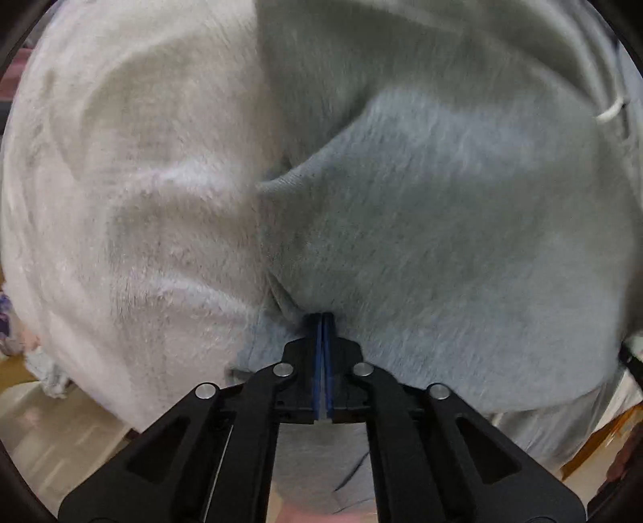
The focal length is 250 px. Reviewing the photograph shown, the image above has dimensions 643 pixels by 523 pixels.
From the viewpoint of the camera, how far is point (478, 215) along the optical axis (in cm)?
11.4

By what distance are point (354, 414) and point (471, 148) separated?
5.44 inches

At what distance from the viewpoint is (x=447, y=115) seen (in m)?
0.104

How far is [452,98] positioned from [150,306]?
8.54 inches

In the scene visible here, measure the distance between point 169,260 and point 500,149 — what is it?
205 mm

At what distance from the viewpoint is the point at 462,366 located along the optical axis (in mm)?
121

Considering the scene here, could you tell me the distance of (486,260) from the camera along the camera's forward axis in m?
0.117

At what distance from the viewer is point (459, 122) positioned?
0.104 meters

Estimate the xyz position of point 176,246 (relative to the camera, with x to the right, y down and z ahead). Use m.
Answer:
(-0.083, -0.009, 0.123)

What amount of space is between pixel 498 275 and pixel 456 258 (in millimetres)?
32

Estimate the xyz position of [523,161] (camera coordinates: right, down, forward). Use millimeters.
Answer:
(127, -63, 107)

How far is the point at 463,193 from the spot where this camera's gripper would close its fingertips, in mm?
105

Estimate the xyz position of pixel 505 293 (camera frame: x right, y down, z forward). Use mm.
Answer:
(109, 19, 117)

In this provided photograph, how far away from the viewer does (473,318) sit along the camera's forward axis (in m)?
0.119

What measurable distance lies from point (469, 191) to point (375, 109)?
0.066m

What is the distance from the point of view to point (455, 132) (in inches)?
4.13

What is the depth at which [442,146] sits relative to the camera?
107mm

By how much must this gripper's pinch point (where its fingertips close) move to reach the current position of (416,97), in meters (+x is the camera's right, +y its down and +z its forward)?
(0.051, -0.124, -0.026)

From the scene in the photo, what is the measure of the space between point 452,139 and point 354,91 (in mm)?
58

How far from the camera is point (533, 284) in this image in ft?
0.378
